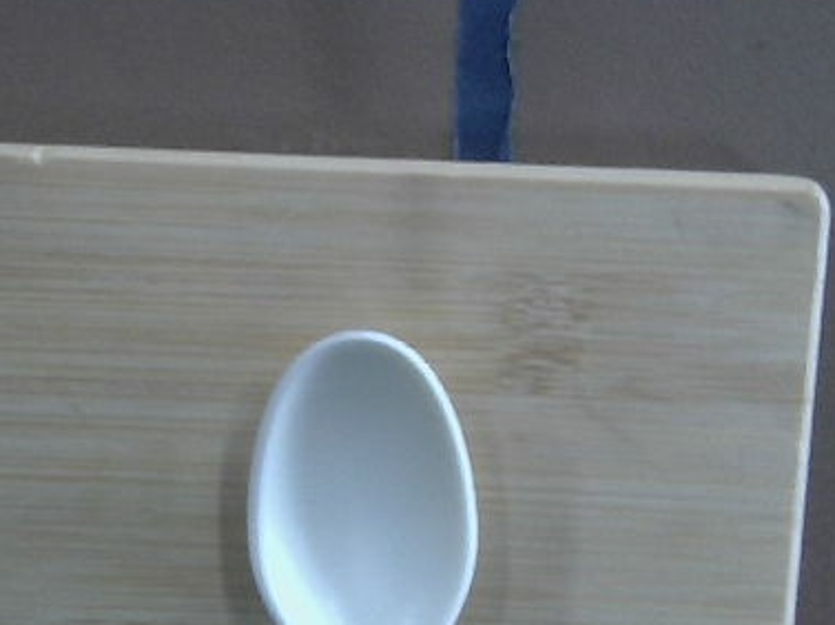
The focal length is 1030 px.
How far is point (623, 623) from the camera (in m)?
0.16
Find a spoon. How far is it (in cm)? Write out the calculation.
Position in the image: (362, 510)
Opposite edges: (253, 575), (472, 575)
Apparent span = 472 − 253 = 219 px
Actual span ≈ 3.3 cm
Depth = focal length × actual span / apparent span = 1030 × 3.3 / 219 = 15.5 cm
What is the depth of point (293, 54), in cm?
16.4
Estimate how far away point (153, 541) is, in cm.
16.1
